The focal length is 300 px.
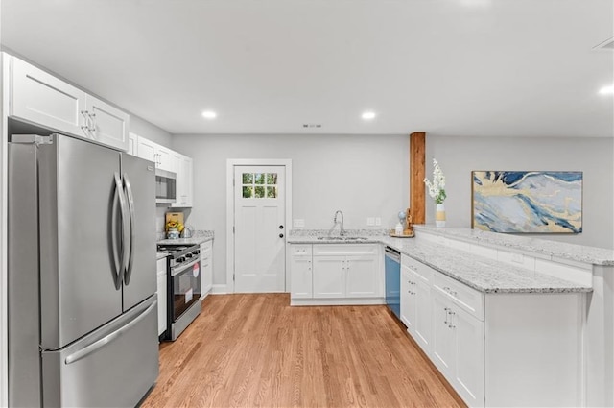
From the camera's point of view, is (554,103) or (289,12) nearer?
(289,12)

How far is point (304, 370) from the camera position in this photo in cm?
251

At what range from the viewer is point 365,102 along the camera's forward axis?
3.20 meters

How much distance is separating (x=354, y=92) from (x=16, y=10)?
242 cm

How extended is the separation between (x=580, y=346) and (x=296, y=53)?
8.54ft

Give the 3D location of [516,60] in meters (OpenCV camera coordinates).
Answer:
(1.58, -1.09, 2.26)

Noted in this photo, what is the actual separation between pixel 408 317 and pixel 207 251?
2.86 m

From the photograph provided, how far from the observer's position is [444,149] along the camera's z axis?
4805 mm

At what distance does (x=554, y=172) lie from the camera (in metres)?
4.84

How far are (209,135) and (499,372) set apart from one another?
4.45m

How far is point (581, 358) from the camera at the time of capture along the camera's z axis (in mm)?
1791

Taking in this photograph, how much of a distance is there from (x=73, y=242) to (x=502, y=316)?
2.45 m

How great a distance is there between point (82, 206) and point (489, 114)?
163 inches

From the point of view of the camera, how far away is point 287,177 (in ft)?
15.3

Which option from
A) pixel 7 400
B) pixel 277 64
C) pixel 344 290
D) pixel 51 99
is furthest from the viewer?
pixel 344 290

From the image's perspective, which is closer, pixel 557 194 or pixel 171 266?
pixel 171 266

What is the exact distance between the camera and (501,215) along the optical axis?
4.74 m

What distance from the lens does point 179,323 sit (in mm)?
3180

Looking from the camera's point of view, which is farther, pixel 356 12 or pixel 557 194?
pixel 557 194

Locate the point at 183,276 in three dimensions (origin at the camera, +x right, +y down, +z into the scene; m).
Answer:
(-1.37, 0.81, 3.32)

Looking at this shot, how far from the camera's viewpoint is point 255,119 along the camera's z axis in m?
3.83

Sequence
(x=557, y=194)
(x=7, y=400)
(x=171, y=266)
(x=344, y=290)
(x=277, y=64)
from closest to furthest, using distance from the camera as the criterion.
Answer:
(x=7, y=400) < (x=277, y=64) < (x=171, y=266) < (x=344, y=290) < (x=557, y=194)

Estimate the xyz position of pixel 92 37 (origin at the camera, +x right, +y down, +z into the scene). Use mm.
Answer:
(-1383, -1071, 1930)
